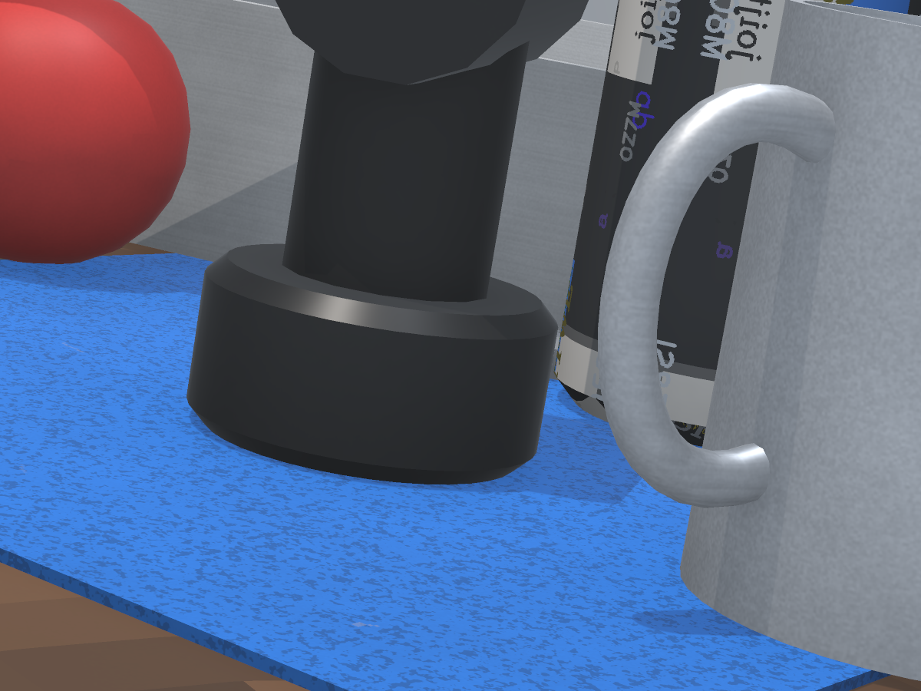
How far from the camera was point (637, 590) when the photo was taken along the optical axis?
438mm

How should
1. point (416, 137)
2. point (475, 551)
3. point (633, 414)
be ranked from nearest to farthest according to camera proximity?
point (633, 414), point (475, 551), point (416, 137)

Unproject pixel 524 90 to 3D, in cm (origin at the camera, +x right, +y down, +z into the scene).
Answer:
(1.7, -6.9, 66.7)

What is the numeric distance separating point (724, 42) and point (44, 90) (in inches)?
7.01

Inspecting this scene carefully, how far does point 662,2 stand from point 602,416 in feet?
0.320

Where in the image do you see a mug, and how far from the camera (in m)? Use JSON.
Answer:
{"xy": [794, 343], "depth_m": 0.418}

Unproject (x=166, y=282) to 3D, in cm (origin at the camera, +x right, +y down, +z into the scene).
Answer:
(-8.0, -1.7, 66.4)

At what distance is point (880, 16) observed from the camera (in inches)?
18.39

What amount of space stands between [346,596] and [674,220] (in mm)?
82

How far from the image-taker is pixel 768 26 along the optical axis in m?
0.544

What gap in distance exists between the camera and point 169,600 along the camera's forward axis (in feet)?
1.271

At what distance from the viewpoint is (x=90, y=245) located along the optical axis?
64.2cm

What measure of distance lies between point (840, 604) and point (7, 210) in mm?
288

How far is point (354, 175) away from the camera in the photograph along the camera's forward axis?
0.488m

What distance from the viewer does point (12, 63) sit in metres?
0.618

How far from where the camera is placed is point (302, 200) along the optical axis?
0.499 meters

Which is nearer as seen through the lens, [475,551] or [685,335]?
[475,551]

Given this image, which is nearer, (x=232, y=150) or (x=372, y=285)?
(x=372, y=285)
